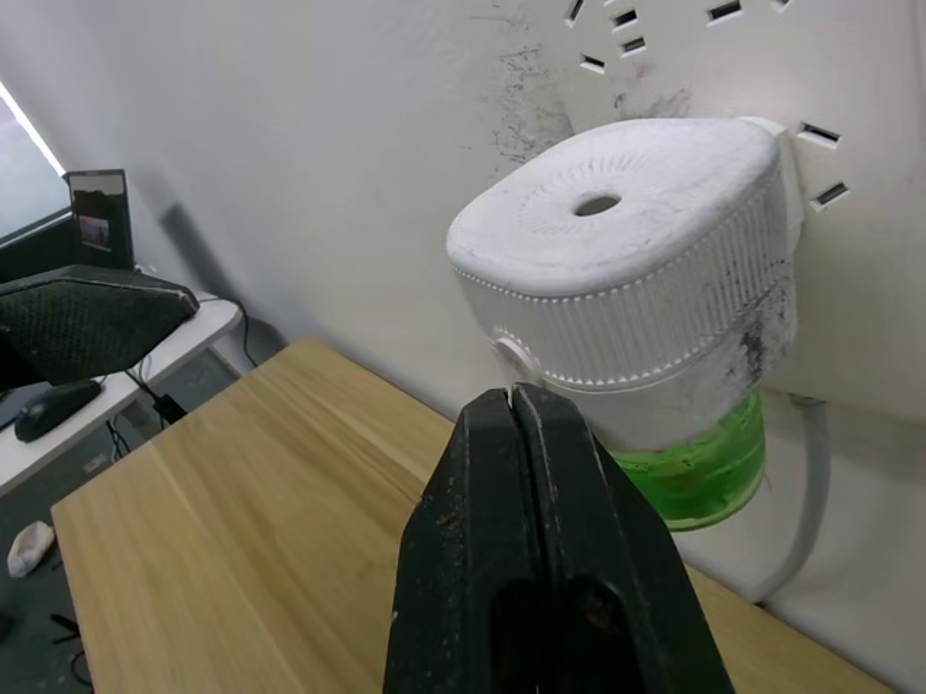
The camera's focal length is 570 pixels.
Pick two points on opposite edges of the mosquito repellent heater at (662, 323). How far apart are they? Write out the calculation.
Actual size ~ 6.1 cm
Opposite edges: (481, 323), (795, 323)
Size in pixels = 795 - 481 = 314 px
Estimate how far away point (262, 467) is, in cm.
48.9
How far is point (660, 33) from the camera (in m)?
0.117
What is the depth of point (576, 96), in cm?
14.7
